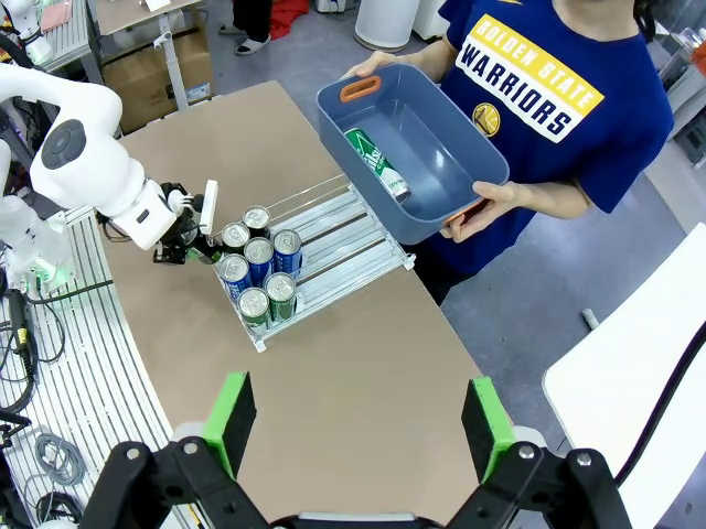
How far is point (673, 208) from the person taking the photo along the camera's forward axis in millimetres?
2329

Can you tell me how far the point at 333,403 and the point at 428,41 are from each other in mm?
2736

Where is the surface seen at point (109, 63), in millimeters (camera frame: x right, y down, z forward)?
(-1325, -1157, 1671)

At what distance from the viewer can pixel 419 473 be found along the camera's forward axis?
2.263ft

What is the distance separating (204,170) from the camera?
89.4 centimetres

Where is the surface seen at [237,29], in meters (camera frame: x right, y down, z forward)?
(-0.787, -1.699, 2.310)

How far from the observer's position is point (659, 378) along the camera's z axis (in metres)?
0.851

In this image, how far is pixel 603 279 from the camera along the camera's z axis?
2.003 metres

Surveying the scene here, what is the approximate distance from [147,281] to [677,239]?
3246mm

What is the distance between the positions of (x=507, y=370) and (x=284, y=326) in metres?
1.353

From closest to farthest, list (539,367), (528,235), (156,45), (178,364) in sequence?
(178,364) → (156,45) → (539,367) → (528,235)

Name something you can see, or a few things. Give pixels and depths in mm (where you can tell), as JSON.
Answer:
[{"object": "green can", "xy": [377, 164]}, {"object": "blue-grey tub", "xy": [441, 154], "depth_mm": 662}, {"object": "dispenser", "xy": [343, 236], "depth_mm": 868}]

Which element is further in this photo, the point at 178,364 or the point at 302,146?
the point at 302,146

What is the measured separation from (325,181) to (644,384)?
3.298ft

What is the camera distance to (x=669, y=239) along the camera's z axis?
87.60 inches

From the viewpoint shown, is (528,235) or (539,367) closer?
(539,367)

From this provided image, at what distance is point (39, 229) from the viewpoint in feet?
2.483

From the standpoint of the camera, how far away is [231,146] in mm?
933
